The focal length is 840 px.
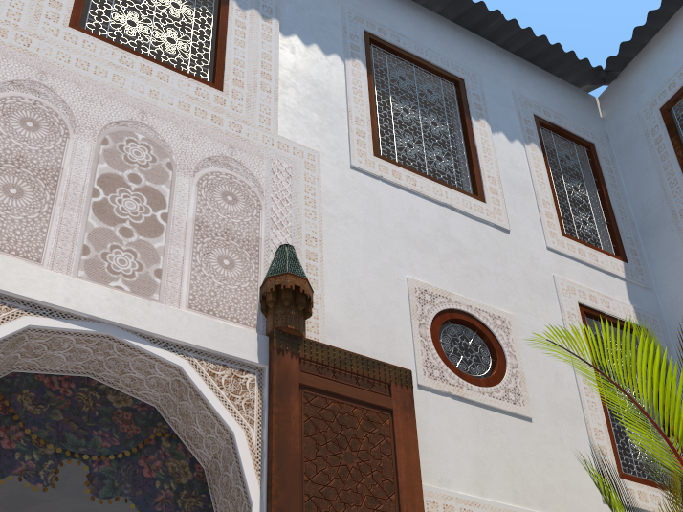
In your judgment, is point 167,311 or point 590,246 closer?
point 167,311

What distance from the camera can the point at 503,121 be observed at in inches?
192

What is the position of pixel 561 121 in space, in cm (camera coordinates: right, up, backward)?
(130, 78, -523)

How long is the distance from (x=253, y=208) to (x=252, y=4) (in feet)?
4.39

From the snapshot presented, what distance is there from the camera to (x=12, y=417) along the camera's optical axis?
8.62 feet

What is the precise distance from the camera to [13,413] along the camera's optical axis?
2637 mm

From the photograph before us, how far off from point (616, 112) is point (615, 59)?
0.32 m

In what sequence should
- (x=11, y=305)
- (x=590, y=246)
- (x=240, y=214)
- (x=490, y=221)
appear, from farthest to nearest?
(x=590, y=246)
(x=490, y=221)
(x=240, y=214)
(x=11, y=305)

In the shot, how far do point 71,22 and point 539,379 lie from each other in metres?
2.40

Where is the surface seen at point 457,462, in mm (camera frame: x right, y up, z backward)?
(438, -764, -3064)

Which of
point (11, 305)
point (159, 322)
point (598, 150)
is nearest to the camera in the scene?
point (11, 305)

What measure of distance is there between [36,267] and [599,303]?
273 cm

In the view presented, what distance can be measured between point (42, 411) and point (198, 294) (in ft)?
2.17

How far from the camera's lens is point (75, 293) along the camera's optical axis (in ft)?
8.79

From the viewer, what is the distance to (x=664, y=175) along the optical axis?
487cm

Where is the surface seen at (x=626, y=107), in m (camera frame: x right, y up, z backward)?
(1.73, 0.88, -5.41)

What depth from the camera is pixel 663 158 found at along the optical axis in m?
4.93

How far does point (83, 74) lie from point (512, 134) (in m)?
2.41

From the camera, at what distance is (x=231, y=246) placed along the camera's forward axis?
319 centimetres

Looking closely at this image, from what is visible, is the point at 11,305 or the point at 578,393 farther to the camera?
the point at 578,393

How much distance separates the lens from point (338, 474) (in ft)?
8.77

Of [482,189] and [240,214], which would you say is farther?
[482,189]

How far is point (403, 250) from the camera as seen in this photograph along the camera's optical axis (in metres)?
3.71
